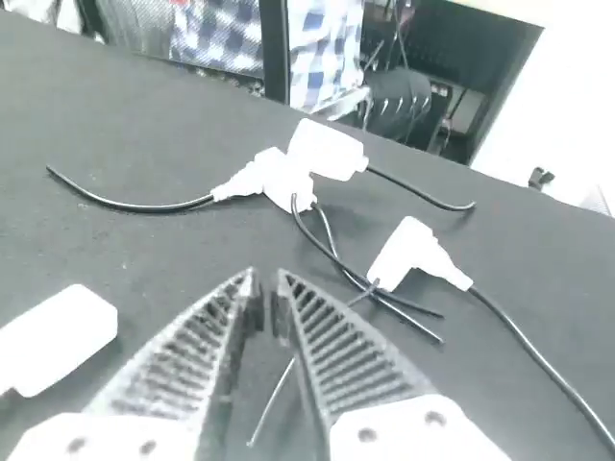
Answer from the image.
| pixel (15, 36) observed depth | 45.7 cm. |
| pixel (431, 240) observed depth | 27.3 cm. |
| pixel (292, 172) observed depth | 30.7 cm. |
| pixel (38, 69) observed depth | 41.3 cm. |
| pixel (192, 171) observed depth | 33.7 cm. |
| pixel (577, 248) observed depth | 34.9 cm. |
